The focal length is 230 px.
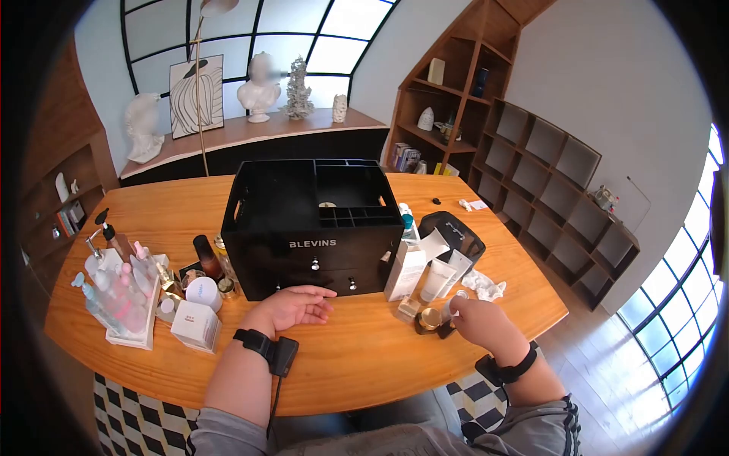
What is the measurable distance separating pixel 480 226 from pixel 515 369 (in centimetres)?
57.4

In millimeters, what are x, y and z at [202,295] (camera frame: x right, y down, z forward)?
(-330, 142, 343)

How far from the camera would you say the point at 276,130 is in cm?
191.2

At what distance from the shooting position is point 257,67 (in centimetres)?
162.1

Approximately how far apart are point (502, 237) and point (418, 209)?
13.19 inches

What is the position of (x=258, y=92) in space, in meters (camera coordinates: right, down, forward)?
(-1.115, -1.248, 1.804)

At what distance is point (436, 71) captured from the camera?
1710 millimetres

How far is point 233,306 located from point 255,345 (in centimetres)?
14.4

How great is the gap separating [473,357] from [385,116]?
91.29 inches

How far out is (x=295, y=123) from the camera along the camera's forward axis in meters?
2.037

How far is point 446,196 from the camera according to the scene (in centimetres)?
87.0

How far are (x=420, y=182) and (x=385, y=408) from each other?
800 millimetres

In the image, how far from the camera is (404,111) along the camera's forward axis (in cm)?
217.4

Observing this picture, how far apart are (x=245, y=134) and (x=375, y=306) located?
2213 millimetres

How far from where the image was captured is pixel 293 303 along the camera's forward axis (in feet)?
1.227

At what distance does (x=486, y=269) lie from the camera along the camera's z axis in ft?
2.022

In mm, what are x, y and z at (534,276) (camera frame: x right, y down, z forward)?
(513, 175, 601)

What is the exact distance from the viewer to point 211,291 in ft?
1.173
